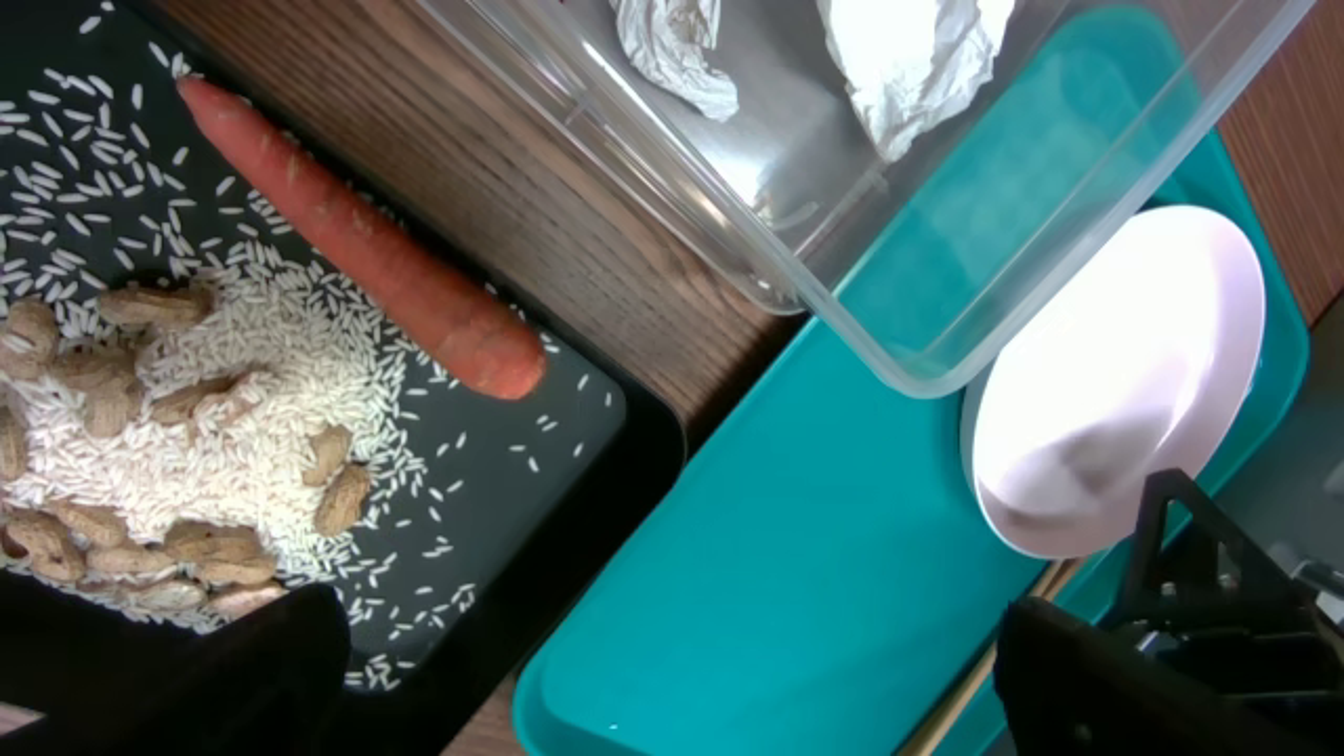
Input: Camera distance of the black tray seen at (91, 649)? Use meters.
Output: 0.228
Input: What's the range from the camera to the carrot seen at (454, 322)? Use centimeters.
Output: 21.2
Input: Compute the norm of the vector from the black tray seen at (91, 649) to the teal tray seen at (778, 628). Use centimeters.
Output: 27.5
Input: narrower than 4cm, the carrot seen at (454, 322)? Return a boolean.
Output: true
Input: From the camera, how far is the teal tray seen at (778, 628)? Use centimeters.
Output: 34.1
